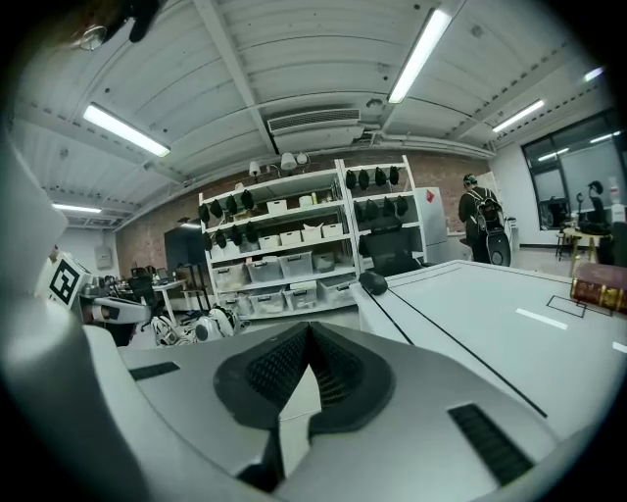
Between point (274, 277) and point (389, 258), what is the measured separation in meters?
1.399

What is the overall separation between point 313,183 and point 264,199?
857mm

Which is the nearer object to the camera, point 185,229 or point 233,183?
point 185,229

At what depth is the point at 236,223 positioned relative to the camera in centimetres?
179.2

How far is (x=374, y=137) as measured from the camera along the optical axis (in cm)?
209.3

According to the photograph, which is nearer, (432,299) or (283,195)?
(432,299)

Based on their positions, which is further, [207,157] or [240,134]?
[207,157]

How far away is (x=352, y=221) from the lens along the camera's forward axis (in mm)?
1774

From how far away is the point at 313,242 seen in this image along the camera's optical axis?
6.129ft

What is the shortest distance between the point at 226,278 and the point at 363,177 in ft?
7.262

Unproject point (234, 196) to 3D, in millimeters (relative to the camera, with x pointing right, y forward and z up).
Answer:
(-1062, 1817, 714)

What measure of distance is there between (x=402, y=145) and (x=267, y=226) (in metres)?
2.874

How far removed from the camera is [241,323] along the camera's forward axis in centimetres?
185.0

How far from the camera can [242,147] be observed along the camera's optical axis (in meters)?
2.243

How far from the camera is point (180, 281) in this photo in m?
2.316

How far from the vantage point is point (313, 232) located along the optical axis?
187.1 centimetres

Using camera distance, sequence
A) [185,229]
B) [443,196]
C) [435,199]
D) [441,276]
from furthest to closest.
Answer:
[443,196], [185,229], [435,199], [441,276]

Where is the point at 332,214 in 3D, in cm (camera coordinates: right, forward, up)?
(33.4, 241.7, 58.0)

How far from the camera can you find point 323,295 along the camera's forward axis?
1.896 meters

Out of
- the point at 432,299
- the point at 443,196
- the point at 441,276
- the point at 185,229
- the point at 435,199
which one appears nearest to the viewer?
the point at 432,299

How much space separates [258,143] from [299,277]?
2454 millimetres

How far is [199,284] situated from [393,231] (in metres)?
3.316

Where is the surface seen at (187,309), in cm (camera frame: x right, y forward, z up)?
(-268.1, 248.0, -129.7)
